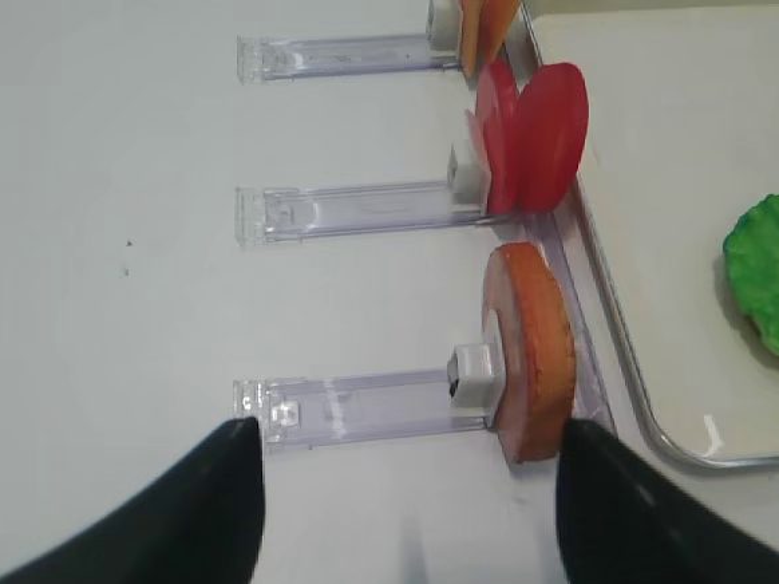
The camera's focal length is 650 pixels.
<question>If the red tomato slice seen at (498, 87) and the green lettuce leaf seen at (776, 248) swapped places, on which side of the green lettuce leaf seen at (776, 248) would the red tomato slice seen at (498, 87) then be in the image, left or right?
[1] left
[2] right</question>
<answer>2</answer>
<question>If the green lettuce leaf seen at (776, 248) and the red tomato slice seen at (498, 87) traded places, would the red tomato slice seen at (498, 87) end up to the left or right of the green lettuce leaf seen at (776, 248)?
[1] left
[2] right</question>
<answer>2</answer>
